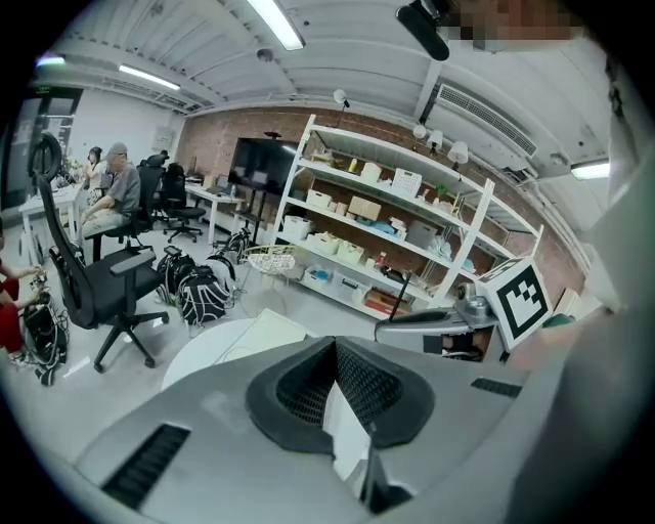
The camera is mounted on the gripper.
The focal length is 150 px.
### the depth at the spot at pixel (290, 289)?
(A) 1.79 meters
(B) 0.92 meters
(A)

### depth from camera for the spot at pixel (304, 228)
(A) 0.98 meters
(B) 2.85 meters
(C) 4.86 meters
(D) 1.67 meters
(D)

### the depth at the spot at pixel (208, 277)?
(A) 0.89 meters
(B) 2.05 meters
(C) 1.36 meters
(A)

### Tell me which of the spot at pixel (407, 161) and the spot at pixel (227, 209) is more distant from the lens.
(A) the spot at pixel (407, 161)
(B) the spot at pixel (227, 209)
(B)

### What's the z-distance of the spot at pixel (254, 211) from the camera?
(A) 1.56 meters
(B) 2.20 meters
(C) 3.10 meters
(B)

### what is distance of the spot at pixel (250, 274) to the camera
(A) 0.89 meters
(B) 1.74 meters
(B)

